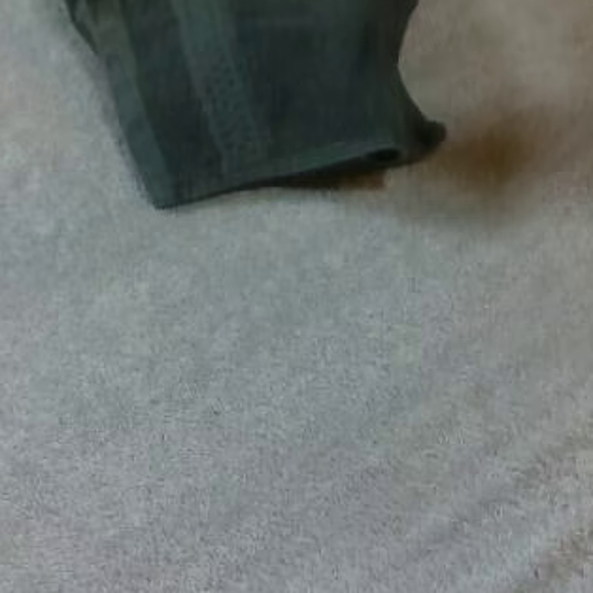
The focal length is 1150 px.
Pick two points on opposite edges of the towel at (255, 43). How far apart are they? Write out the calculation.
Actual size ≈ 17.7 cm
Endpoints: (103, 72), (411, 15)
Size in the image = √((411 - 103)² + (72 - 15)²) = 313 px
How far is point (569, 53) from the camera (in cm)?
70.3
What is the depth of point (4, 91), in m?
0.596
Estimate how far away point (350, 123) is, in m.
0.590
